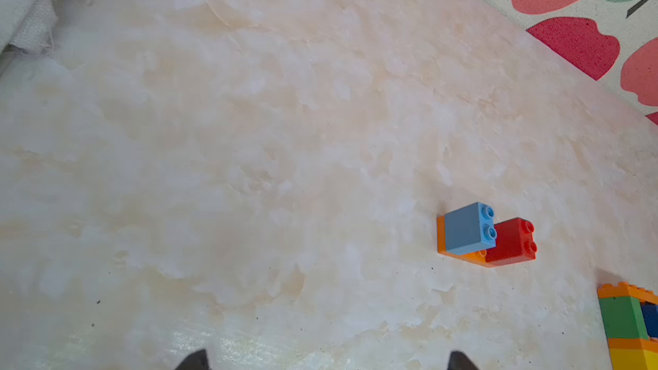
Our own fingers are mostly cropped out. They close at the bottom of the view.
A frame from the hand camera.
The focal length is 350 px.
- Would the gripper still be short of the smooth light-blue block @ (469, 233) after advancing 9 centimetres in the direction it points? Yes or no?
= yes
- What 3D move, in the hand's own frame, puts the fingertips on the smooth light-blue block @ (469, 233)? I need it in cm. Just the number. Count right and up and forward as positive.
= (11, -8, 17)
